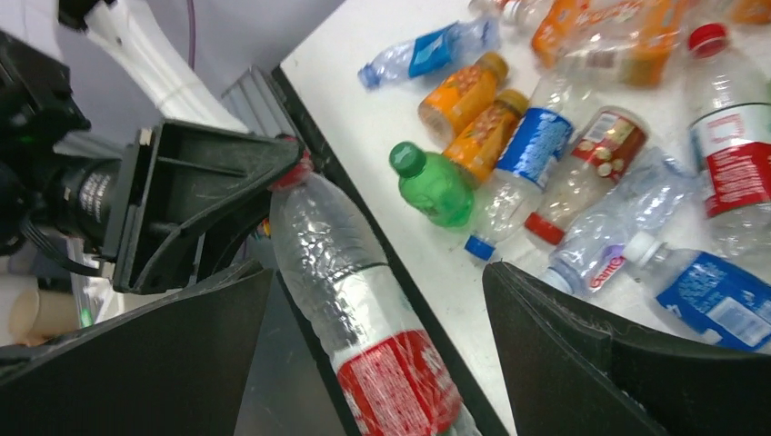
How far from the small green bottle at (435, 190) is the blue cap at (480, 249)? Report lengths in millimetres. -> approx 91 mm
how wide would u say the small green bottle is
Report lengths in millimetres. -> Approximately 59 mm.
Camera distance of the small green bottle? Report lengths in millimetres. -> Somewhere near 383 mm.
